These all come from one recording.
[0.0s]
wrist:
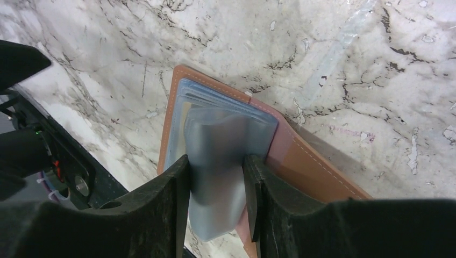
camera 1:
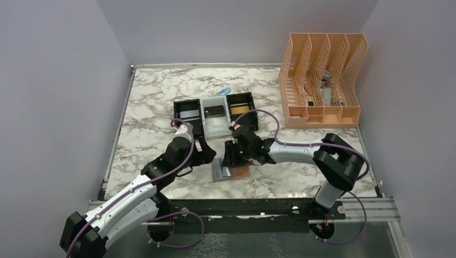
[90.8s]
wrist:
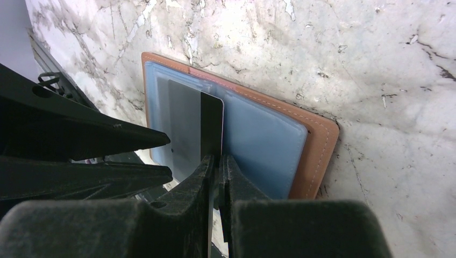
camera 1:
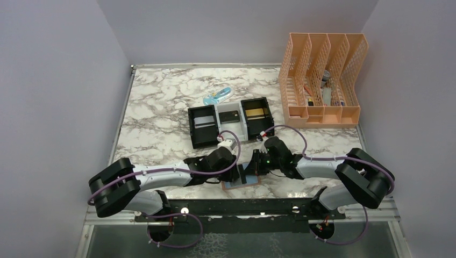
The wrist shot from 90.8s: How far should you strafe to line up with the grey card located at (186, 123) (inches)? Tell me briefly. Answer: Roughly 0.9 inches to the left.
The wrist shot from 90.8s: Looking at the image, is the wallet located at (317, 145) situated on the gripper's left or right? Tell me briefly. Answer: Looks like right.
